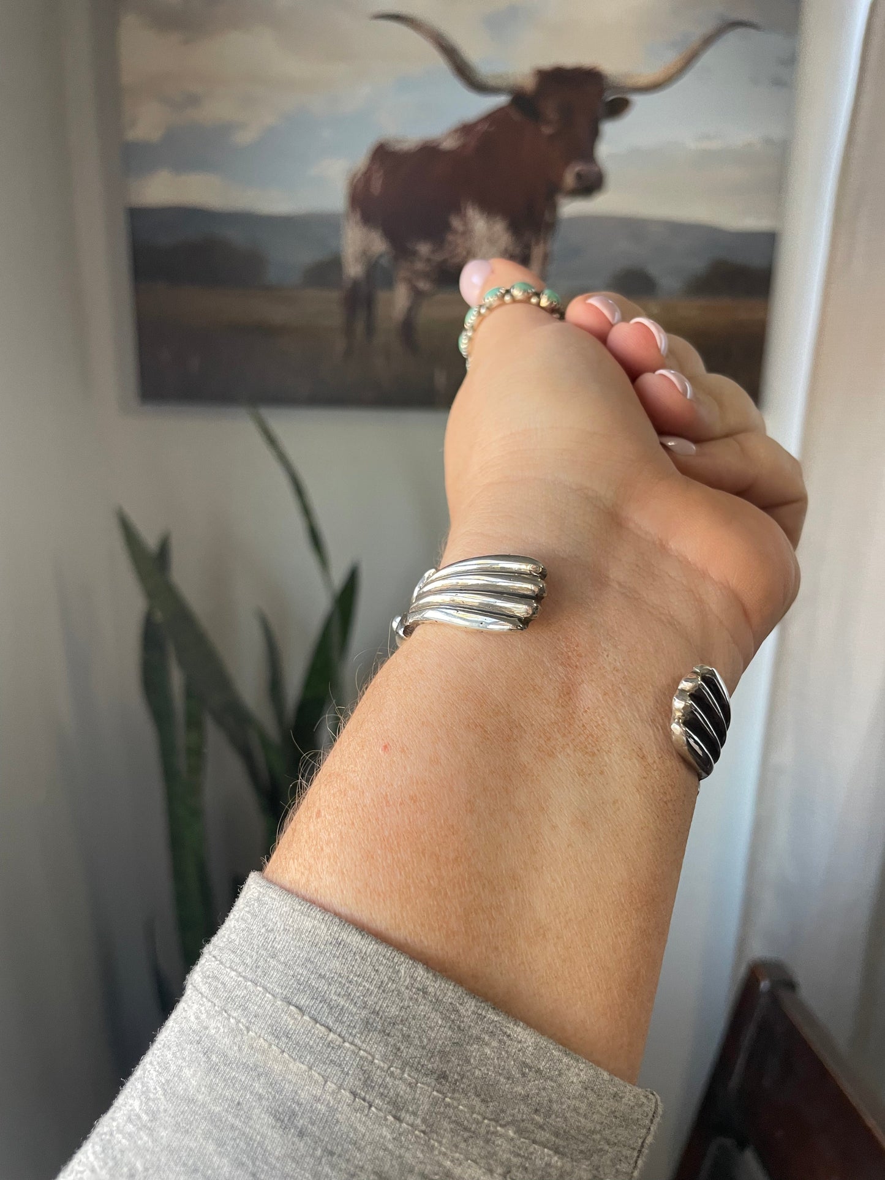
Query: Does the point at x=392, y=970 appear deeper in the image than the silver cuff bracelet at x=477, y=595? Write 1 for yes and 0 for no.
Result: 0
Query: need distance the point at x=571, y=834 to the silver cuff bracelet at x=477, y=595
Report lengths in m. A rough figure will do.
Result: 0.05
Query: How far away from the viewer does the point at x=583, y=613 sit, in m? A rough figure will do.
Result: 0.17
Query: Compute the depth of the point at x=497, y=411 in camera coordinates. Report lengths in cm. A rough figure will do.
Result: 21
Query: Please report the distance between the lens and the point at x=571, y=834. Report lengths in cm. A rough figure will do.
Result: 14
